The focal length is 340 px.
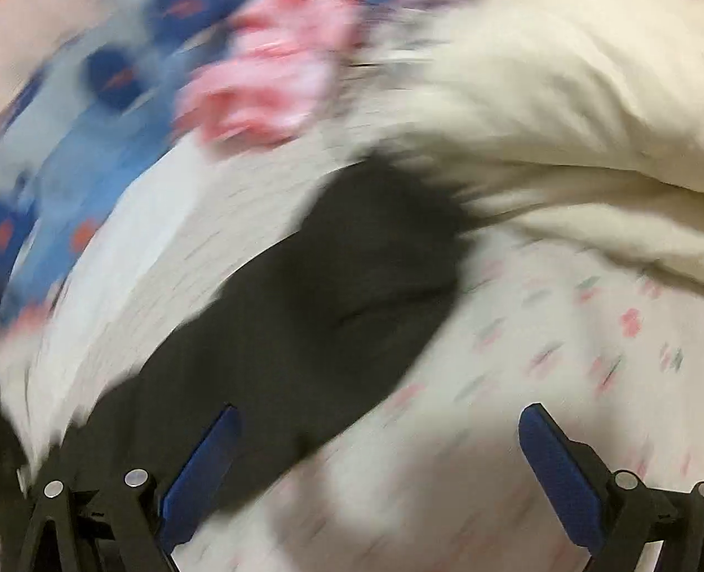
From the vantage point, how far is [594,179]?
0.416ft

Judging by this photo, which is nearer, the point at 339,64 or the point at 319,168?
the point at 319,168

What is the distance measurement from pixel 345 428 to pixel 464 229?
0.122 m

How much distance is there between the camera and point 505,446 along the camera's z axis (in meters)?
0.114

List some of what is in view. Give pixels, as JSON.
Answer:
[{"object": "black sleeve", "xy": [324, 304]}, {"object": "white duvet", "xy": [628, 143]}]

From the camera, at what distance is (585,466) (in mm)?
62

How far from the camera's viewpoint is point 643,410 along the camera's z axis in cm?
8.8

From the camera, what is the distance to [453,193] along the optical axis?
176mm

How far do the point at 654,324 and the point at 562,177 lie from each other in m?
0.082

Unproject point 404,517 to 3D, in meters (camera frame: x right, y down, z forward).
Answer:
(0.020, 0.096, 0.118)

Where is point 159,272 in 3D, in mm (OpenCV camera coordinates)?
(-255, -21, 401)

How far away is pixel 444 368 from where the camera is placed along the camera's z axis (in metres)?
0.148

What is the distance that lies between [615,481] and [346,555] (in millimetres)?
118

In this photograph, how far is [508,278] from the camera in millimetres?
155

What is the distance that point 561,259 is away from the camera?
0.143 metres

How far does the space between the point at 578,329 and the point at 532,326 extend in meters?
0.022

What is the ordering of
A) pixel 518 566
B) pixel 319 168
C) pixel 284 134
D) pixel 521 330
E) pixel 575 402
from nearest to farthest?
pixel 518 566, pixel 575 402, pixel 521 330, pixel 319 168, pixel 284 134

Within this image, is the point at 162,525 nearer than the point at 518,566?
Yes
